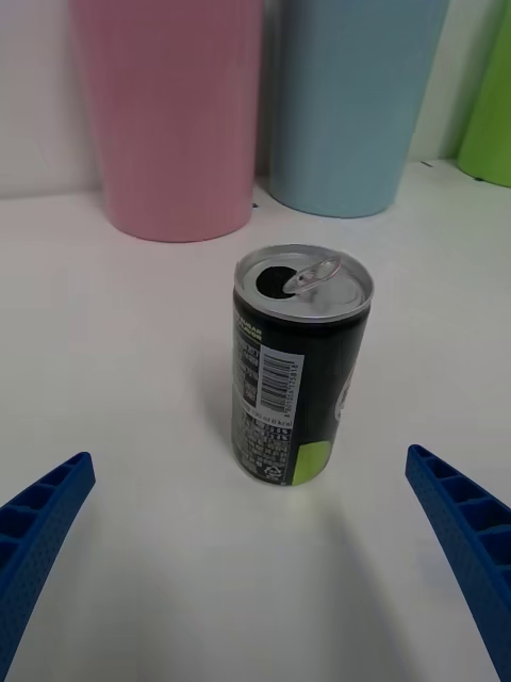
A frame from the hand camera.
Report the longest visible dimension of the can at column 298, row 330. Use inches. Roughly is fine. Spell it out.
four inches
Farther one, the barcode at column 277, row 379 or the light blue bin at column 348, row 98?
the light blue bin
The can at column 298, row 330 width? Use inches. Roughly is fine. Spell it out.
two inches
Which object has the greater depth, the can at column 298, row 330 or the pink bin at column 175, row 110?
the pink bin
